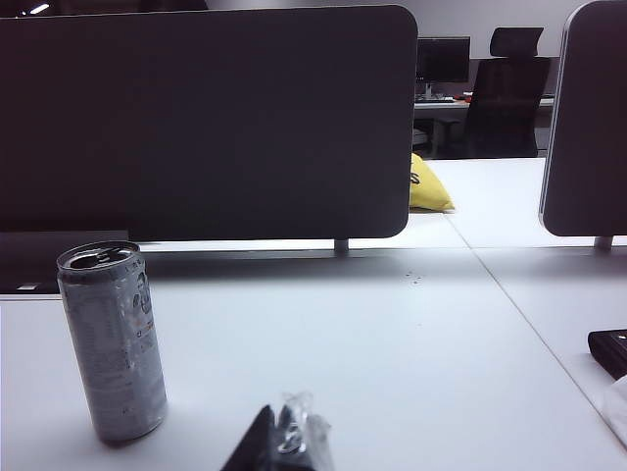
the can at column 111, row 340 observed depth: 303 millimeters.
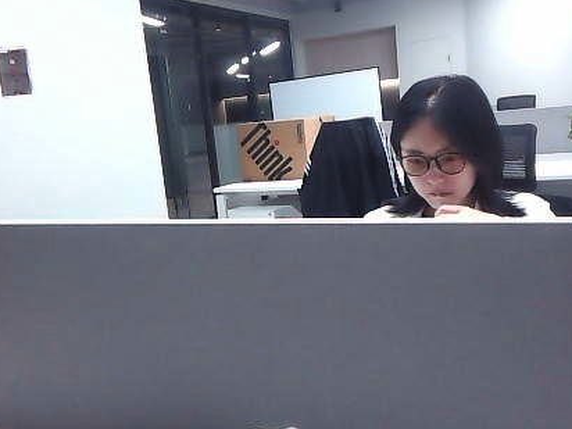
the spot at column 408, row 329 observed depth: 597 millimeters.
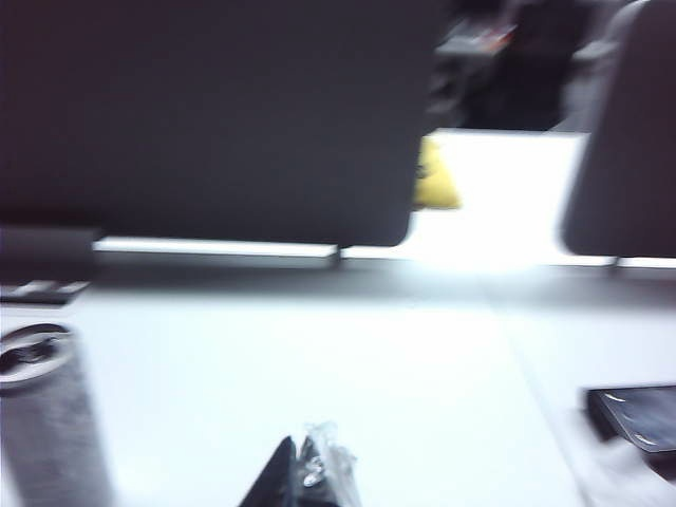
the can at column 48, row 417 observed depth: 275 millimeters.
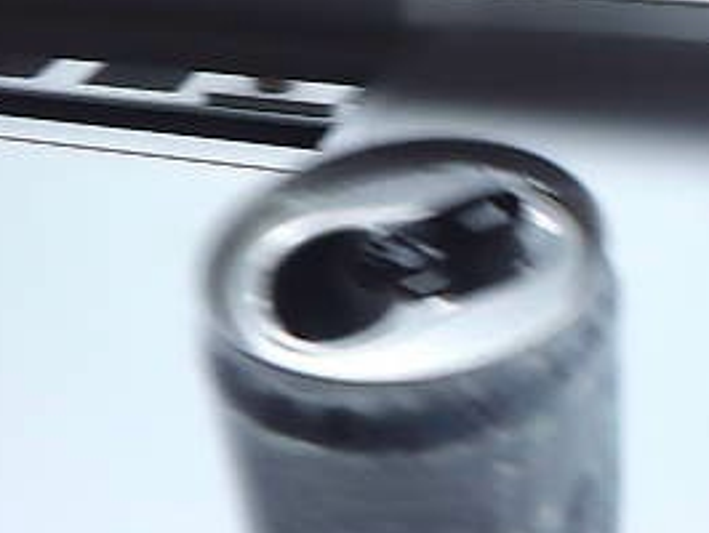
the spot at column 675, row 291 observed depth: 369 millimeters.
